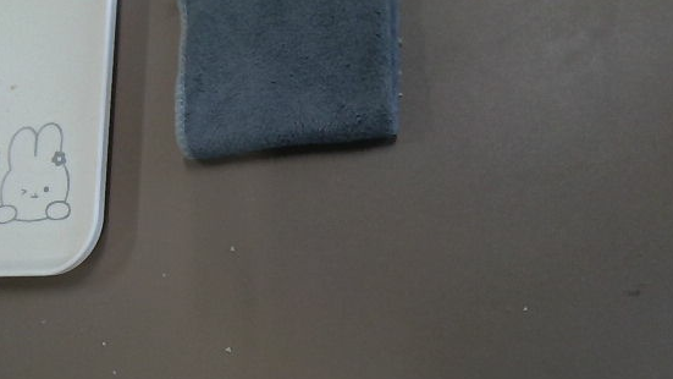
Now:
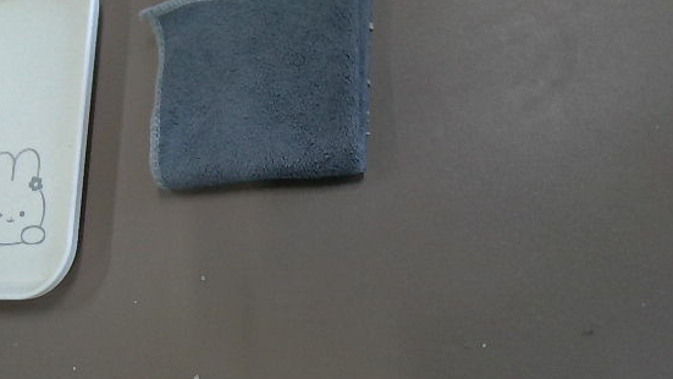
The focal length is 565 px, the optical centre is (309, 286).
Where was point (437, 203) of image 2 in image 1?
[474, 164]
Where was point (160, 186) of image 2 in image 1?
[187, 156]
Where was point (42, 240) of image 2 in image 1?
[67, 215]
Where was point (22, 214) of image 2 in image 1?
[46, 190]
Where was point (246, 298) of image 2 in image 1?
[277, 268]
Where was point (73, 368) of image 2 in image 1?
[104, 343]
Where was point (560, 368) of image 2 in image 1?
[606, 329]
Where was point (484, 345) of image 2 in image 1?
[526, 308]
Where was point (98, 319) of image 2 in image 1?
[127, 293]
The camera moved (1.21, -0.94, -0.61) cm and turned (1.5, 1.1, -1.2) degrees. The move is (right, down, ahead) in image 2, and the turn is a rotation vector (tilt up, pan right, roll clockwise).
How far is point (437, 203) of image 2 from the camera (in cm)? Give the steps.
Match in image 1: (474, 164)
Lens distortion: small
Corrected for the turn = (474, 164) rotated by (-1.5, -1.1, 1.2) degrees = (464, 183)
Parallax in x = 464 - 437 = 27 px
Pixels from centre = 464 - 309 = 155 px
Depth = (focal length * move right - pixels from centre * move ahead) / parallax = (565 * 1.21 - 155 * (-0.61)) / 27 = (683.65 - (-94.55)) / 27 = 778.2 / 27 = 28.8 cm
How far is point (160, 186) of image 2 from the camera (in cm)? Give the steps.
Match in image 1: (187, 156)
Lens distortion: small
Corrected for the turn = (187, 156) rotated by (-1.5, -1.1, 1.2) degrees = (179, 168)
Parallax in x = 179 - 160 = 19 px
Pixels from centre = 179 - 309 = -130 px
Depth = (focal length * move right - pixels from centre * move ahead) / parallax = (565 * 1.21 - (-130) * (-0.61)) / 19 = (683.65 - 79.3) / 19 = 604.35 / 19 = 31.8 cm
